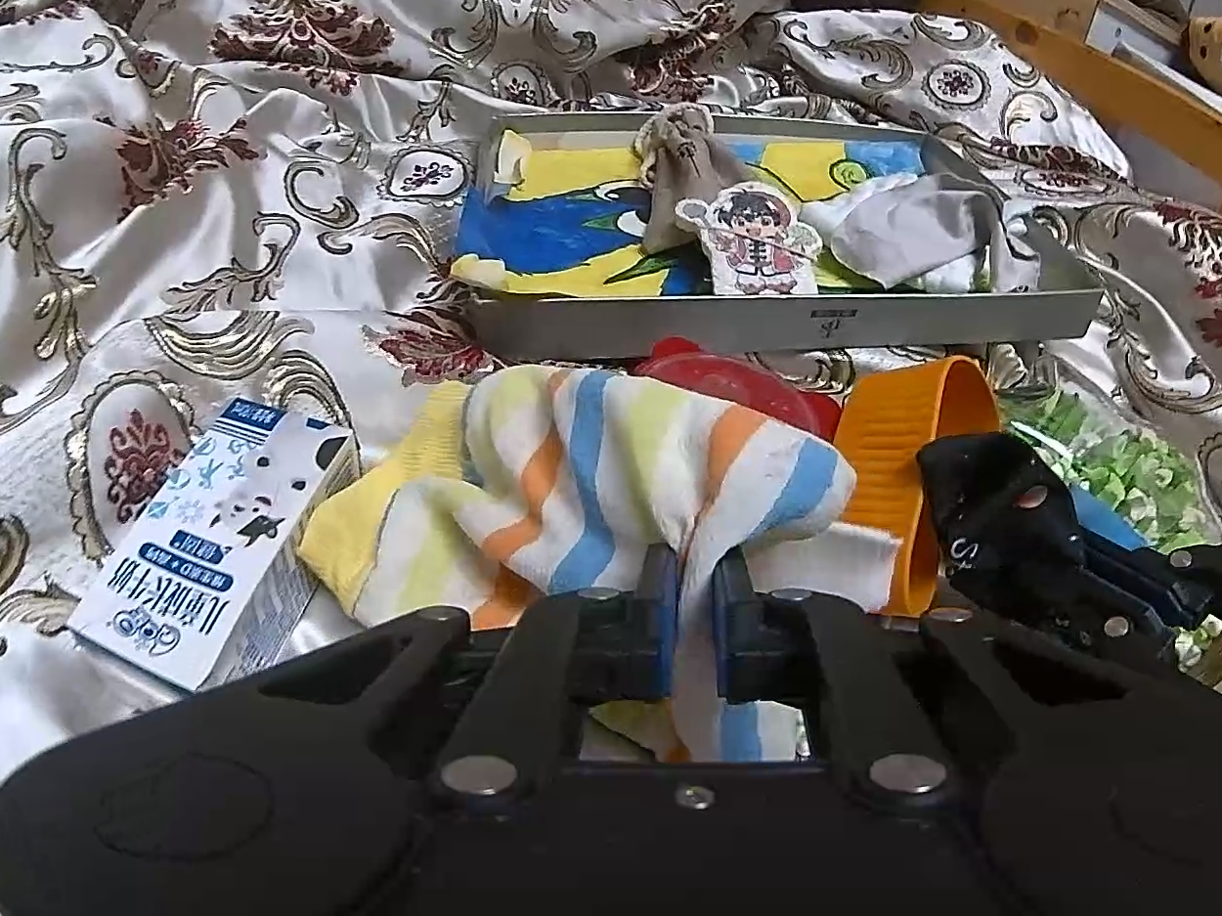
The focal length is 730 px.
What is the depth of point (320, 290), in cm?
34.4
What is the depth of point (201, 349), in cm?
25.0
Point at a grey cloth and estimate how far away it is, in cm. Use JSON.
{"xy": [921, 229], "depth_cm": 42.1}
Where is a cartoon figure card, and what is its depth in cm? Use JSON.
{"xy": [758, 242], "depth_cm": 39.1}
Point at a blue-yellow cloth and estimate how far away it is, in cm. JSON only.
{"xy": [569, 224], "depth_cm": 45.2}
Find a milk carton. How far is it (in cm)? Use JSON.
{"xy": [217, 536], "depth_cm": 18.6}
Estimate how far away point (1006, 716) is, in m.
0.066
